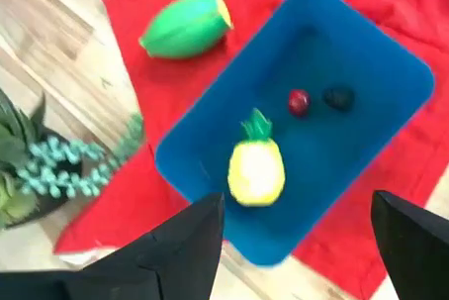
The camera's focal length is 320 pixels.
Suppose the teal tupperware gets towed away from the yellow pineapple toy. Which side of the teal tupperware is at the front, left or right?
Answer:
right
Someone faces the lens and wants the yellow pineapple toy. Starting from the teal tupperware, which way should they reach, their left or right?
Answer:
right
